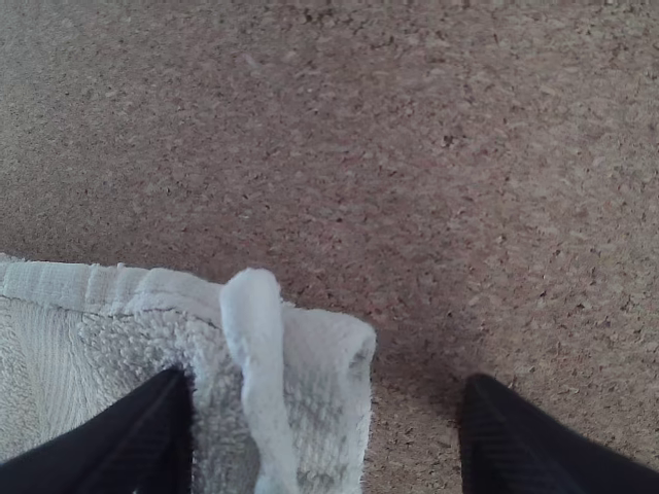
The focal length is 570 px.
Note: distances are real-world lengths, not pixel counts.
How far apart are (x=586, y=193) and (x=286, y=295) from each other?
0.061 metres

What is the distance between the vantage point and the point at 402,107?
0.098 meters

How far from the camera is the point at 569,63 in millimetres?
85

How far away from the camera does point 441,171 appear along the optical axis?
9.7cm

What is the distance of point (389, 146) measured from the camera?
100mm

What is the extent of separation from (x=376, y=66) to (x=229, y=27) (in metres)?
0.033

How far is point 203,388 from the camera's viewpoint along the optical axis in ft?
0.301

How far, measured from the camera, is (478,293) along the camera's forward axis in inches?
3.90

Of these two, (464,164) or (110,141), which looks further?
(110,141)

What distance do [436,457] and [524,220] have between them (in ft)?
0.166

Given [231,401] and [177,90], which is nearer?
[231,401]

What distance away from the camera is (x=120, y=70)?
0.117m

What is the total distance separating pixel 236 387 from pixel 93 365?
0.042 meters

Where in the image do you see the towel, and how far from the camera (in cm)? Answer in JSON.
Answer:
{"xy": [114, 329], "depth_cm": 10.5}

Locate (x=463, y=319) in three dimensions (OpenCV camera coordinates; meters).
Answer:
(0.023, 0.011, 0.101)

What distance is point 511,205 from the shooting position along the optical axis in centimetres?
9.4

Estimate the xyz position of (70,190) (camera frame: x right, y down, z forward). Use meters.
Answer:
(-0.068, -0.018, 0.129)
